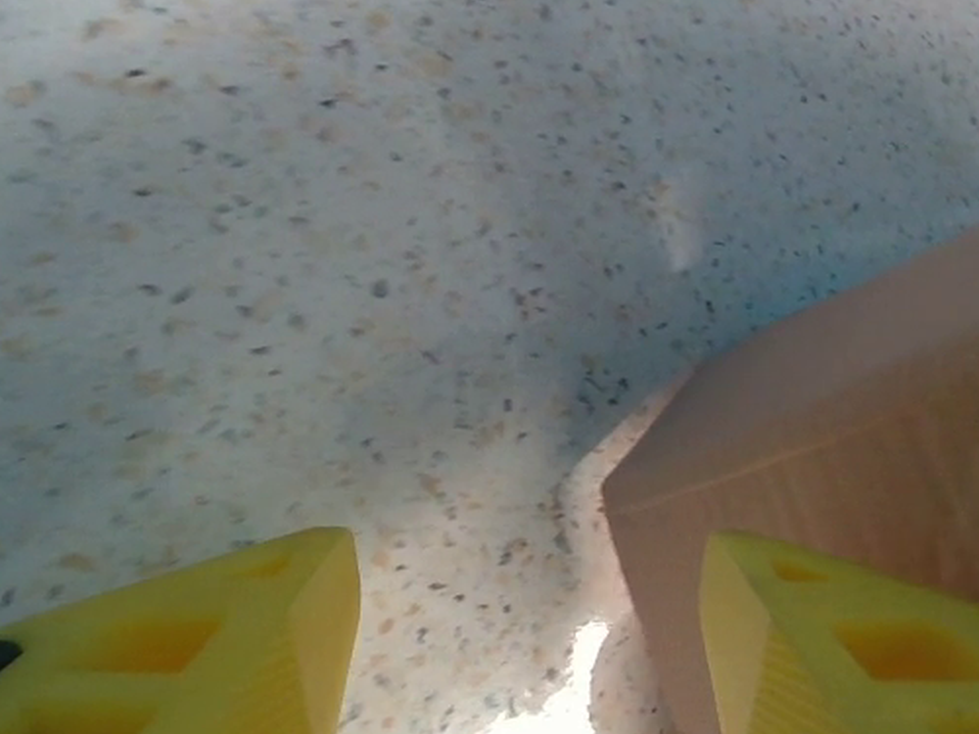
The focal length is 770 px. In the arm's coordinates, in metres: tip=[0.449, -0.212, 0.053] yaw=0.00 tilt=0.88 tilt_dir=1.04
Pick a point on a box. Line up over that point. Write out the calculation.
Box: at (934, 427)
Where the gripper would land: (406, 546)
Gap right in the picture ≈ 0.031 m
Gap up in the picture ≈ 0.016 m
Picture right, in the arm's axes = (cos(yaw), sin(yaw)) = (cos(0.00), sin(0.00)) = (1.000, 0.000)
Picture up, in the arm's axes = (-sin(yaw), cos(yaw)) = (0.000, 1.000)
Move = gap right * picture right + gap up * picture up = 0.031 * (1.000, 0.000) + 0.016 * (0.000, 1.000) = (0.031, 0.016) m
Target = tip + move = (0.449, -0.212) + (0.031, 0.016) = (0.480, -0.196) m
Distance to move = sqrt(0.031^2 + 0.016^2) = 0.035 m
Lined up already (within 0.02 m)? 0.035 >= 0.02, so no
